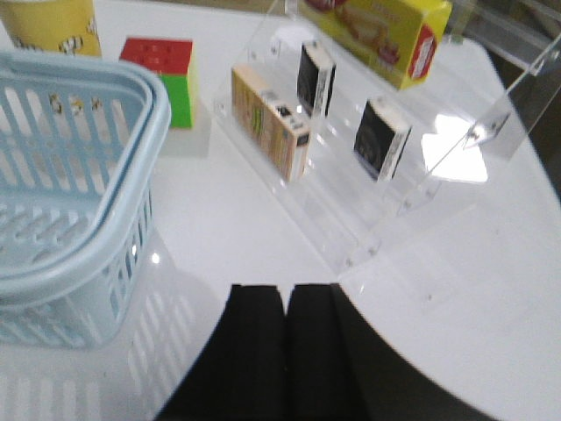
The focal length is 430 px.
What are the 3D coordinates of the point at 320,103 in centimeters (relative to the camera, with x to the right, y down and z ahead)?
(5.0, -11.3, 50.7)

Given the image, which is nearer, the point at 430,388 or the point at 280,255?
the point at 430,388

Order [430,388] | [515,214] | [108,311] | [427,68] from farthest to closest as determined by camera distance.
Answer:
1. [515,214]
2. [427,68]
3. [108,311]
4. [430,388]

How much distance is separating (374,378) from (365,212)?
46.9 cm

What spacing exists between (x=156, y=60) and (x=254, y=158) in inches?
6.84

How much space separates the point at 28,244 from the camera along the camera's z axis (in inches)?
17.75

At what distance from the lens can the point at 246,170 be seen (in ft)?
1.833

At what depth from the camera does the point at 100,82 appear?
37.9 centimetres

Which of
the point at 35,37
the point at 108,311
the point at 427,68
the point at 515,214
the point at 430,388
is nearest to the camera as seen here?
the point at 430,388

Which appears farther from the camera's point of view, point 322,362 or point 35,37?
point 35,37

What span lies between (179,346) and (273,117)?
270 mm

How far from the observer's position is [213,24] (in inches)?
31.42

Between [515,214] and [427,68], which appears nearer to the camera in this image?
[427,68]

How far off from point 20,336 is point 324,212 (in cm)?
33.0

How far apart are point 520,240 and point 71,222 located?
520mm

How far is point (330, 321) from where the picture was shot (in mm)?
95

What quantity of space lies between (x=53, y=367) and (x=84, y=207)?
17.3 centimetres

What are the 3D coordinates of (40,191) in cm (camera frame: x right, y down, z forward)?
(-26.1, -1.0, 48.0)

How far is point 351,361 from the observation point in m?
0.076

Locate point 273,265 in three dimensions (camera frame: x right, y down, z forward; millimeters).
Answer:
(-4, 71, 472)

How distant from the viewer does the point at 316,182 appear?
1.821 feet

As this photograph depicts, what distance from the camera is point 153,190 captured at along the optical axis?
1.718ft

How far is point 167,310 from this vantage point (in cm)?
42.8
